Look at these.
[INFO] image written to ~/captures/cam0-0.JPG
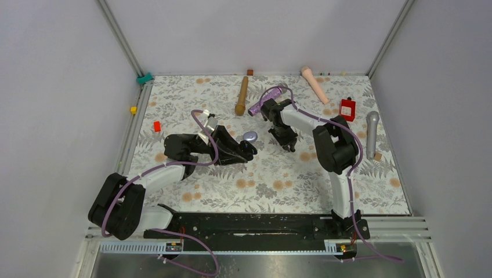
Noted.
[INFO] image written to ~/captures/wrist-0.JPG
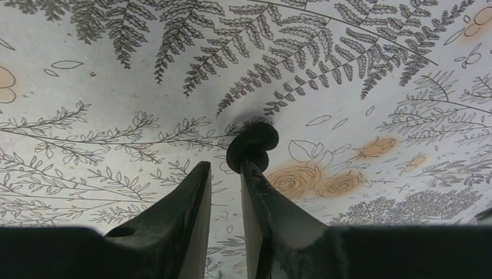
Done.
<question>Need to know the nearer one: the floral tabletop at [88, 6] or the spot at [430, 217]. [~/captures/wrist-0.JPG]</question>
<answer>the floral tabletop at [88, 6]</answer>
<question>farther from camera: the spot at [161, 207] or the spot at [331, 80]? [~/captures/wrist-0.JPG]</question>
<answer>the spot at [331, 80]</answer>
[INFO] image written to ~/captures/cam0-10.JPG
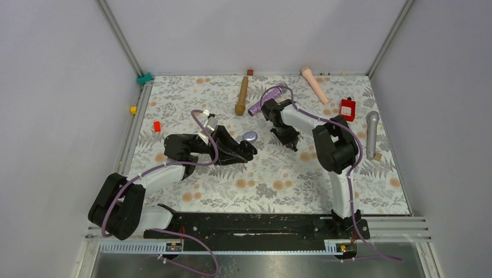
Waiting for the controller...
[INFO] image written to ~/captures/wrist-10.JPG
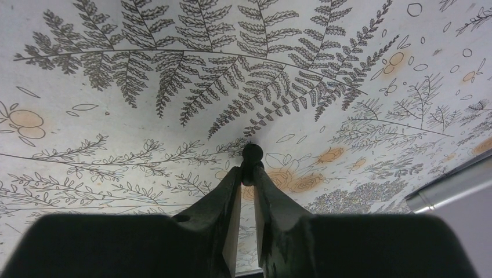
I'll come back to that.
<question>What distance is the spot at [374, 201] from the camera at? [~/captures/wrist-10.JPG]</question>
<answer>~32.3 cm</answer>
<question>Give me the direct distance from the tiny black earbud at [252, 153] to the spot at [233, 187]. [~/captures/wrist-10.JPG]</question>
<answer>~4.5 cm</answer>
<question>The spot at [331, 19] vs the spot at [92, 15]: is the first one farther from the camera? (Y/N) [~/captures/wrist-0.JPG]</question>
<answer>Y</answer>
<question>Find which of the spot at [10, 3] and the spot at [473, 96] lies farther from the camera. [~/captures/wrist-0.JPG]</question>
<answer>the spot at [473, 96]</answer>
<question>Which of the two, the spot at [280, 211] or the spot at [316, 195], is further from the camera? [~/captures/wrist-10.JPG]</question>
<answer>the spot at [316, 195]</answer>
